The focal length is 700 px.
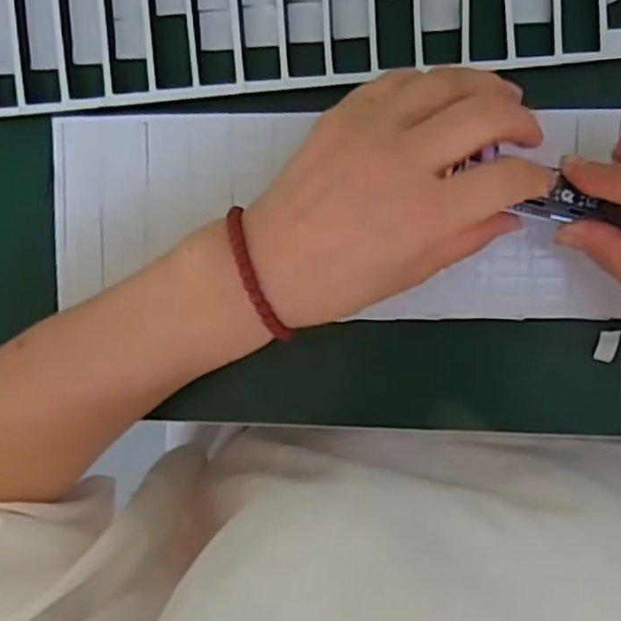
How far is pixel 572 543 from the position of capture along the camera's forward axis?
0.272 meters

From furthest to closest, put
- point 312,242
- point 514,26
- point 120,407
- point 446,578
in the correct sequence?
point 514,26 → point 120,407 → point 312,242 → point 446,578

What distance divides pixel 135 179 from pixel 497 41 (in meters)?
0.201

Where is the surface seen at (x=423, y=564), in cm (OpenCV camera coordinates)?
(4.4, 9.7, 26.2)

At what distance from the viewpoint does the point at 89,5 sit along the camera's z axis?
1.262 ft

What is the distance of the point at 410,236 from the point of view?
0.875ft

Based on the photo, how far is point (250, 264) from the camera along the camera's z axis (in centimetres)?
30.0

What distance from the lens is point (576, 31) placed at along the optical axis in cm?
34.6

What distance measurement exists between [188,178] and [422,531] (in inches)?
8.47

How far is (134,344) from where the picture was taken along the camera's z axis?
1.006 feet

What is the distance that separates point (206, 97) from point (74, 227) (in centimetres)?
9.8

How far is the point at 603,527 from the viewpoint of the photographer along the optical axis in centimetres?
28.0

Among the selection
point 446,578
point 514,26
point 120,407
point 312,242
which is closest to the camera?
point 446,578

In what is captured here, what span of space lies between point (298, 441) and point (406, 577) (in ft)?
0.498

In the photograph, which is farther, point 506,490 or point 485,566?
point 506,490

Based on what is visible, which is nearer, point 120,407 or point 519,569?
point 519,569

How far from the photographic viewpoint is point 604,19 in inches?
13.51

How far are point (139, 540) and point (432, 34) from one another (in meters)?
0.299

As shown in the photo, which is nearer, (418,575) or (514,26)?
(418,575)

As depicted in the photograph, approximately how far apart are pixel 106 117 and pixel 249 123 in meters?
0.076

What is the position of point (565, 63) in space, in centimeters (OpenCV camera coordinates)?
(13.1, -12.7, 34.9)

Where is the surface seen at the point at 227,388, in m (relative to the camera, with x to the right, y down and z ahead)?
(-0.072, 0.070, 0.640)

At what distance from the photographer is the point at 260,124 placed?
0.369m
